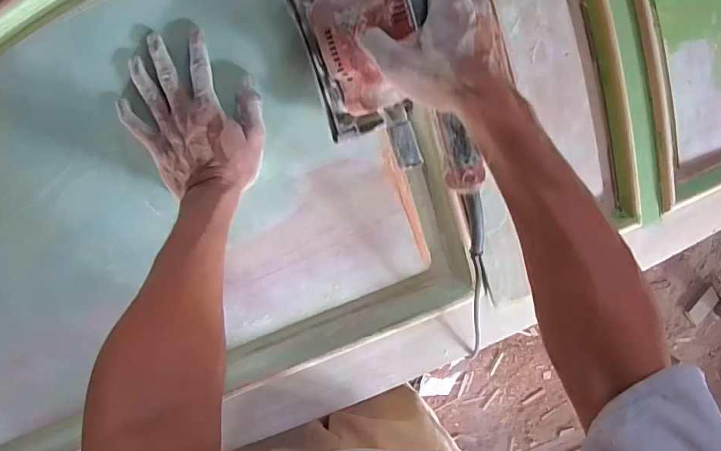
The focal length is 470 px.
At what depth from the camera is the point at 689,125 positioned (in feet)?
2.04

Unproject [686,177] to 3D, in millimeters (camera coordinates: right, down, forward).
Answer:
(529, -96, 640)

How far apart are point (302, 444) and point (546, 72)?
2.053ft

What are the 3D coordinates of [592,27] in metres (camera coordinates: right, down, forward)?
(0.303, -0.280, 0.545)

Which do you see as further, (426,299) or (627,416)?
(426,299)

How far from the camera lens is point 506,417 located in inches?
68.43

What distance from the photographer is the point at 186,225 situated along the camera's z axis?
0.42m

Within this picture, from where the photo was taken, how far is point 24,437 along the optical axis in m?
0.54

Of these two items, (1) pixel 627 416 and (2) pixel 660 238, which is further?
(2) pixel 660 238

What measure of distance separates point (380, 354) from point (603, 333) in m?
0.36

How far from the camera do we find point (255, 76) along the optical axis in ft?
1.60

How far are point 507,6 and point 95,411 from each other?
1.921ft

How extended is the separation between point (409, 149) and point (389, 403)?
461mm

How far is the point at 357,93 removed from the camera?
17.76 inches

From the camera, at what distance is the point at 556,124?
0.57m

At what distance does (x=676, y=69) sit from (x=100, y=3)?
0.79m

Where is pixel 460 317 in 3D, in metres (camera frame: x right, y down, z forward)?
(0.131, 0.120, 0.604)

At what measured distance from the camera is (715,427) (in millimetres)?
214

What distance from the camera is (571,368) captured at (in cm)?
32.2

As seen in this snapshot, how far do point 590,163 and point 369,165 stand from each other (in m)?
0.31
